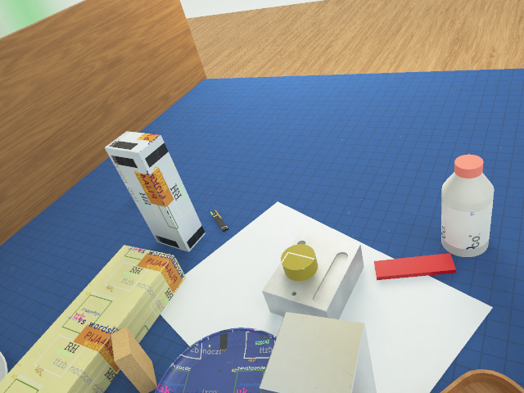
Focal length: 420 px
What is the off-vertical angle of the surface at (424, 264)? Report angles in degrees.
90°.
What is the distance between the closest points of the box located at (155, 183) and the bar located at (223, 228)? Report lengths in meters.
0.026 m.
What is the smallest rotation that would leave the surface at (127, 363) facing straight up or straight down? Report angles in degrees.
90°.
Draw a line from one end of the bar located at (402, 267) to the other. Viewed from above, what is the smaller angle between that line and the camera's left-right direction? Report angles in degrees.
5°.
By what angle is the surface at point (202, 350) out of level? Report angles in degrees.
26°.
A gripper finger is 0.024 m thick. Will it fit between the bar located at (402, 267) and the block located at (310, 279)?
No.
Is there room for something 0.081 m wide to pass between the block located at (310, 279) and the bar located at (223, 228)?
Yes.
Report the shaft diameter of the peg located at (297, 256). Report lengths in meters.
0.044 m.
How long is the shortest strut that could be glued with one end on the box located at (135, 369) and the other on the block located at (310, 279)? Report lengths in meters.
0.163 m.
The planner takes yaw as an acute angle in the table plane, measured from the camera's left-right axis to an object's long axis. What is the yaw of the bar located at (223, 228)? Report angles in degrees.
64°.
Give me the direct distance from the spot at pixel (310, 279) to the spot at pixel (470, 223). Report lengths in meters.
0.205 m.
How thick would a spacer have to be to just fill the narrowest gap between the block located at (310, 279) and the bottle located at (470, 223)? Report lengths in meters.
0.109 m.
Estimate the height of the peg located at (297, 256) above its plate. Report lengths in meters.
0.020 m.
